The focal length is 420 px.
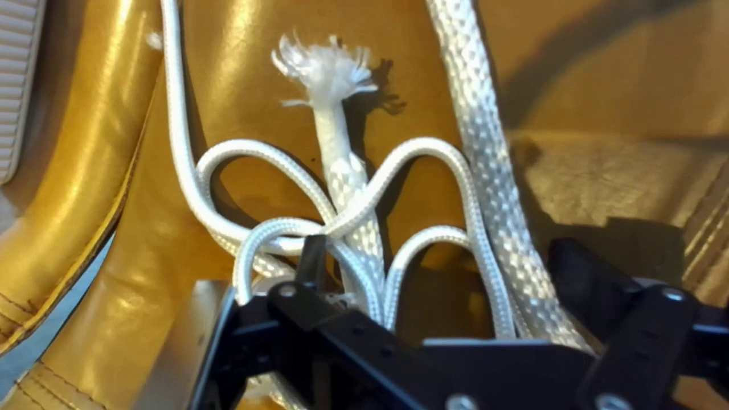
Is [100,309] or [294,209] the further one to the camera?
[100,309]

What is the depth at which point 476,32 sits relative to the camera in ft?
0.471

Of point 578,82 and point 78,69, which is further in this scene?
point 78,69

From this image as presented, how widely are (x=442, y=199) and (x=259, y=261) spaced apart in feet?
0.250

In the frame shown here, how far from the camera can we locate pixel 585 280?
13.7 cm

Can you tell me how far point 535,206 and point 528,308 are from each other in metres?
0.036

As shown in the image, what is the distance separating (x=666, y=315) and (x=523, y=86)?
0.085m

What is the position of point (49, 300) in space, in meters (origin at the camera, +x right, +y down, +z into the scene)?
(-0.144, 0.043, 0.191)

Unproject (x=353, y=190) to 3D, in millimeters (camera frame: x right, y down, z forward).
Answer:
(-4, -6, 160)

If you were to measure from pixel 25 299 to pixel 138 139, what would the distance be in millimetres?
87

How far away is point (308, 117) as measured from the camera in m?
0.171

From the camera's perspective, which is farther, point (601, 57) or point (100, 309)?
point (100, 309)

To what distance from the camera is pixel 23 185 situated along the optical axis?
20.5 centimetres

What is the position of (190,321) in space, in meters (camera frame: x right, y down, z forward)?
(-0.042, 0.028, 0.101)

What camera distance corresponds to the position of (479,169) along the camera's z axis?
14.6 centimetres

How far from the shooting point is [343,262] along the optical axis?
15.9 centimetres

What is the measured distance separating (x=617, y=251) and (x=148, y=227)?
0.196 m

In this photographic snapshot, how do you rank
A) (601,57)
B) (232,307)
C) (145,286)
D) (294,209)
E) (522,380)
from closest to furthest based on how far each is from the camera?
(522,380) → (232,307) → (601,57) → (294,209) → (145,286)

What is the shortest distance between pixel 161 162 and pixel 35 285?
81mm

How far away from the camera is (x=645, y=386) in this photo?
0.237 feet

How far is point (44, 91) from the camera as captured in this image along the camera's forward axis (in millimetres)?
200

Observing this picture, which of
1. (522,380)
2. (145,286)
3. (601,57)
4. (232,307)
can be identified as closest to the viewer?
(522,380)

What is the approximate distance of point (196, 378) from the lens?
0.272 feet
